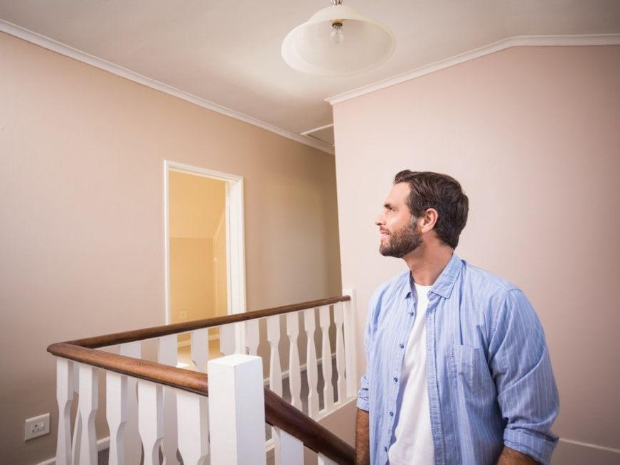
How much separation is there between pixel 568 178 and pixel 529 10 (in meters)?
1.05

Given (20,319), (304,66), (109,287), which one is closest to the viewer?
(304,66)

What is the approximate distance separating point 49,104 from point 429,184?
8.01 feet

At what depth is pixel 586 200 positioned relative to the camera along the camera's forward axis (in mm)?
2420

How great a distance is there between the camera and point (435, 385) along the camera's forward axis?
1.07 meters

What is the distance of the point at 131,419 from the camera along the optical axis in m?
1.57

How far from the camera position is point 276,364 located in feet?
7.78

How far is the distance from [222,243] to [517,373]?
5091mm

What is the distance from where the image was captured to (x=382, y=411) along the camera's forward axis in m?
1.21

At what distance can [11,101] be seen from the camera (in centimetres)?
228

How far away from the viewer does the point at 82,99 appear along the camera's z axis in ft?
8.61

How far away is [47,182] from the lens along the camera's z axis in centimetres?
240

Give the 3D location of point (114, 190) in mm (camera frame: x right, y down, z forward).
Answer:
(-1389, -296, 2755)

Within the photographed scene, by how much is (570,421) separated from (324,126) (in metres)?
3.29

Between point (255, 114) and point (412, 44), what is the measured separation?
1.71m

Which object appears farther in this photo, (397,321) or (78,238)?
(78,238)

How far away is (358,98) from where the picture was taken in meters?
3.43

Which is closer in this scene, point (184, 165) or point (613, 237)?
point (613, 237)

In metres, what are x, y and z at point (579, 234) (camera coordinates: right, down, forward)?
(1.69, 0.02, 2.43)

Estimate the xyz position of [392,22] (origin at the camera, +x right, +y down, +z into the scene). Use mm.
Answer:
(506, -1297, 2394)

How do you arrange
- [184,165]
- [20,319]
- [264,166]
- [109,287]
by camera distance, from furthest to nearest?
[264,166]
[184,165]
[109,287]
[20,319]

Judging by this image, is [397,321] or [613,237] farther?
[613,237]

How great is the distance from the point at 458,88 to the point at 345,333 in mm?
2088
